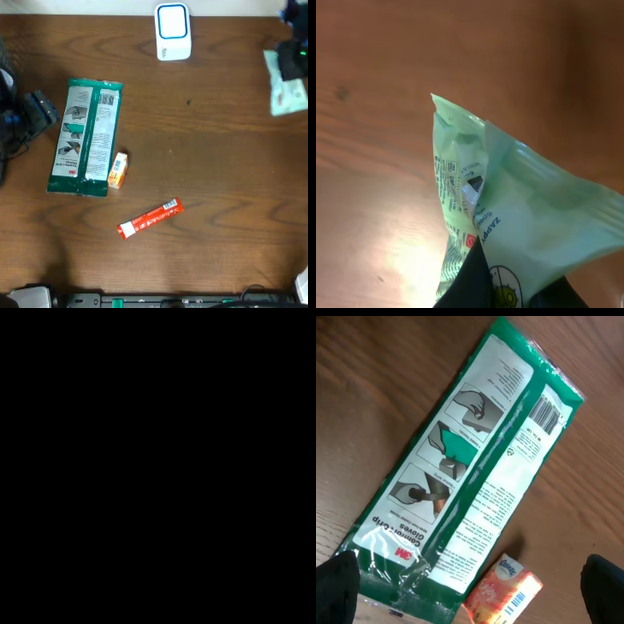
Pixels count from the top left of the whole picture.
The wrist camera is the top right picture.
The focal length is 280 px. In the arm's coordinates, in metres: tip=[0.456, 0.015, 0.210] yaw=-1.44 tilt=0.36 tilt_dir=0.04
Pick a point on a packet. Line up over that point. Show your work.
Packet: at (529, 201)
Going straight down, the gripper lands at: (505, 254)
Gap right in the picture ~ 0.007 m
Gap up in the picture ~ 0.021 m
Picture right, in the arm's axes = (cos(yaw), sin(yaw)) = (cos(-1.44), sin(-1.44)) = (0.130, -0.991)
Picture up, in the arm's axes = (-sin(yaw), cos(yaw)) = (0.991, 0.130)
Move = gap right * picture right + gap up * picture up = 0.007 * (0.130, -0.991) + 0.021 * (0.991, 0.130) = (0.022, -0.004) m
New position = tip + move = (0.456, 0.015) + (0.022, -0.004) = (0.478, 0.011) m
Distance to move = sqrt(0.022**2 + (-0.004)**2) = 0.022 m
Lined up before the move (within 0.02 m)? 0.022 >= 0.02, so no
